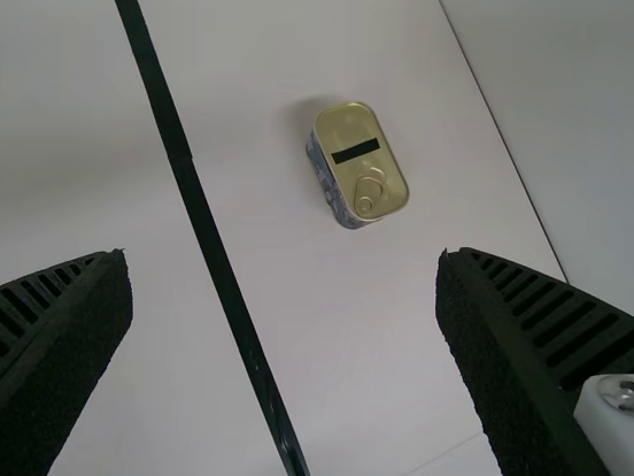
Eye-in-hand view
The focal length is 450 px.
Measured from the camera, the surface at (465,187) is 17.4 inches away.
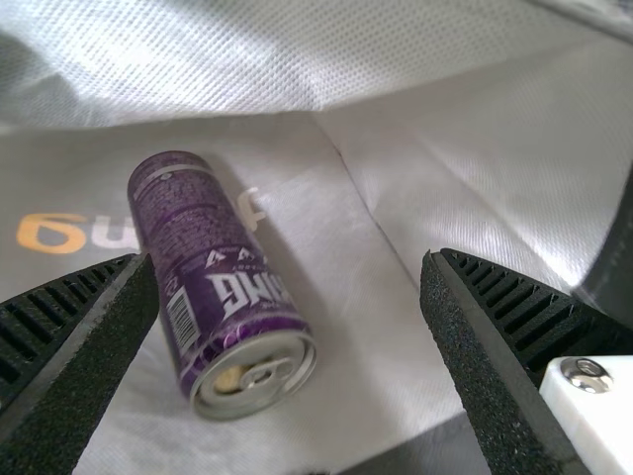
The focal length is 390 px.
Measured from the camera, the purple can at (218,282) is 6.3 inches away.
